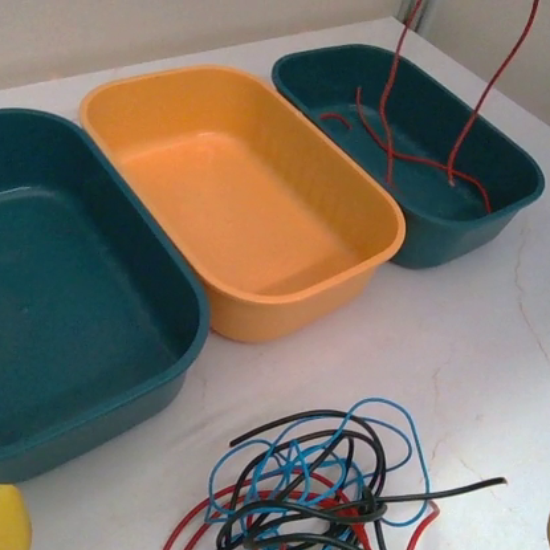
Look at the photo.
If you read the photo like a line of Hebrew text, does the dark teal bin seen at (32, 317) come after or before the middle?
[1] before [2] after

[2] after

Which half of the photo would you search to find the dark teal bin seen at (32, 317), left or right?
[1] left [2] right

[1] left

